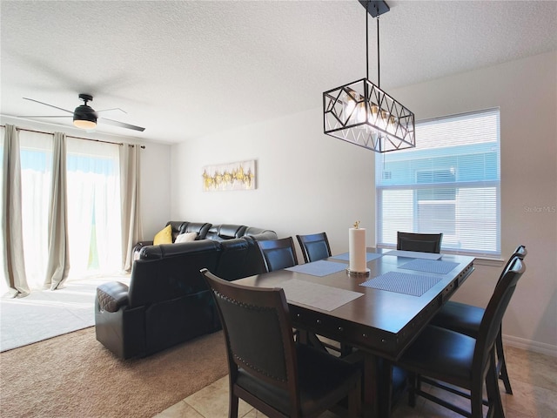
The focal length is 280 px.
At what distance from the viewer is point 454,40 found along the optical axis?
2221 mm

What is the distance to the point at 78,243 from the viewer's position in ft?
15.6

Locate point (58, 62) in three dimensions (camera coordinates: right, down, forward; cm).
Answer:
(-198, -132, 255)

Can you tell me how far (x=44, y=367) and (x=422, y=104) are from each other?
4.21m

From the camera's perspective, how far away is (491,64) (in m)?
2.62

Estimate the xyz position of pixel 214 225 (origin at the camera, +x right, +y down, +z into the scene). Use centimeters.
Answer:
(-112, 30, 493)

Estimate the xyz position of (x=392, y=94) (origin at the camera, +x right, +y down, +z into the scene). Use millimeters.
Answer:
(1299, -1299, 3205)

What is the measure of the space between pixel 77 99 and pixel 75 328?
8.73ft

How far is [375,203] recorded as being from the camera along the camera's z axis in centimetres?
328

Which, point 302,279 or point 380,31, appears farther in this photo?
point 380,31

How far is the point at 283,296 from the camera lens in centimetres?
96

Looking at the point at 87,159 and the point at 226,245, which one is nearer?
the point at 226,245

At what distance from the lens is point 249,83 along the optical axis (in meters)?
3.01

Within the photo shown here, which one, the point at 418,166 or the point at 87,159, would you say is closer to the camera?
the point at 418,166

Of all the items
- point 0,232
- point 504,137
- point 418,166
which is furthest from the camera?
point 0,232

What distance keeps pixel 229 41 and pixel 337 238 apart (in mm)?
2451

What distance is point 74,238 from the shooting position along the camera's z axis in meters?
4.71

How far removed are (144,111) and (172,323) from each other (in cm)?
291

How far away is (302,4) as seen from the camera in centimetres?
182

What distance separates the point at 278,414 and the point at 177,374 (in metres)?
1.34

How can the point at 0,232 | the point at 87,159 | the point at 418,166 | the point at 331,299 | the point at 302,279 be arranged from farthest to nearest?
the point at 87,159 > the point at 0,232 > the point at 418,166 > the point at 302,279 > the point at 331,299

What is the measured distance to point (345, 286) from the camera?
1.53m

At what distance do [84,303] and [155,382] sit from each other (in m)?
2.37
